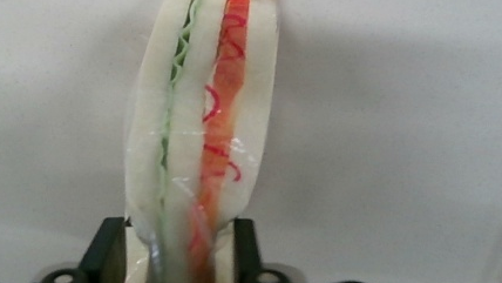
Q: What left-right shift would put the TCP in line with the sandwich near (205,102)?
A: 9 mm to the right
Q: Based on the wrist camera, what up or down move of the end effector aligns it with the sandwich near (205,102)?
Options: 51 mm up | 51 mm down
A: 51 mm up
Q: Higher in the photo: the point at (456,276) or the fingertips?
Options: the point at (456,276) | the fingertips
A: the fingertips
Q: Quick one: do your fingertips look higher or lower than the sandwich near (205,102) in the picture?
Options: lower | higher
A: lower
